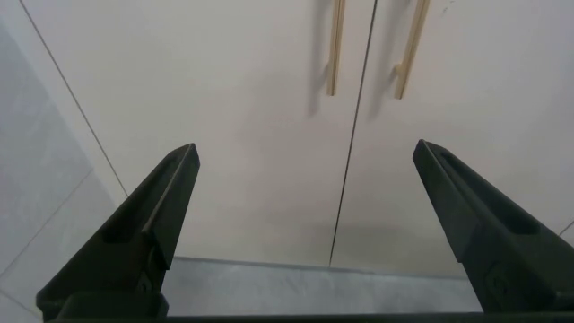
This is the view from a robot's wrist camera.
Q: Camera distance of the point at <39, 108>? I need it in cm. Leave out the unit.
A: 39.7
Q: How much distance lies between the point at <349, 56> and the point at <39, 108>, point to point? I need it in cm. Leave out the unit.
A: 42.1
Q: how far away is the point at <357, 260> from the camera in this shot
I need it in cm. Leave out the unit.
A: 68.0
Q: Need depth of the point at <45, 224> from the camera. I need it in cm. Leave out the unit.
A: 42.0
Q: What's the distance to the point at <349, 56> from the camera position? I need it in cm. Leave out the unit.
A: 34.2
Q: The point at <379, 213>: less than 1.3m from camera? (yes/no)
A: Yes
